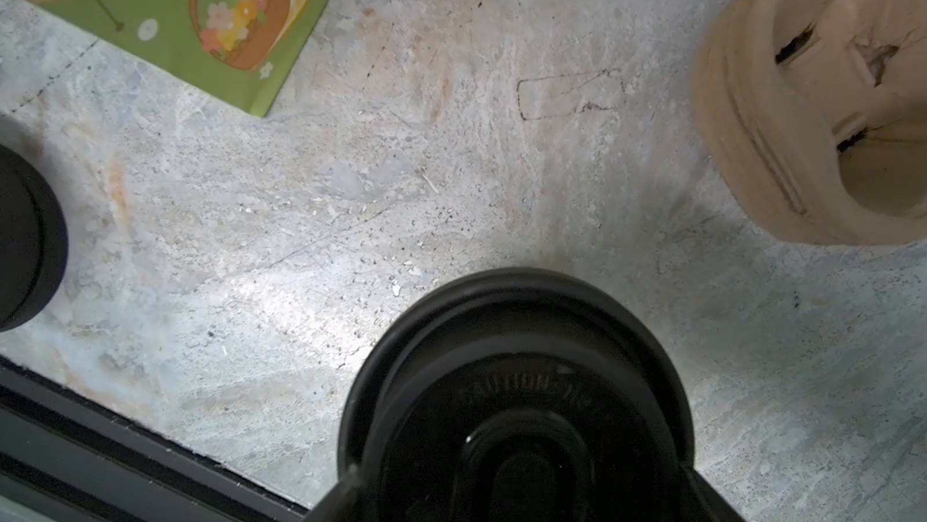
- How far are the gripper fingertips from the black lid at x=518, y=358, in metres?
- about 0.034 metres
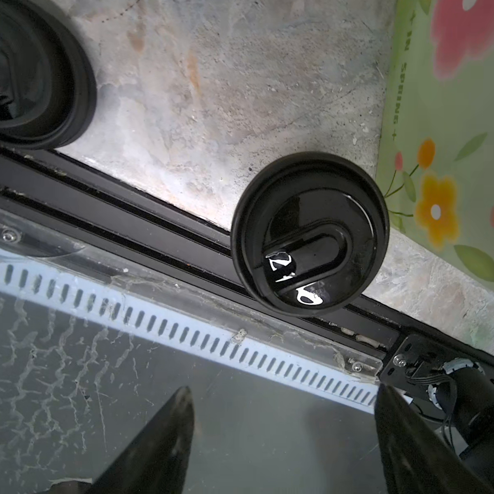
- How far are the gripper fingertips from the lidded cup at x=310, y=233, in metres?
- about 0.075 metres
